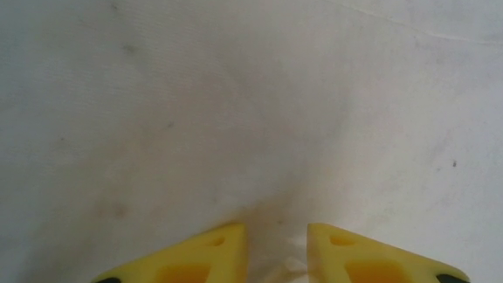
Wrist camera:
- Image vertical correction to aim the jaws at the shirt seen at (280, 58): up
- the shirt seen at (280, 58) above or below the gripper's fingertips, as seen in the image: above
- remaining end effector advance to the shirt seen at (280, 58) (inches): 0.9
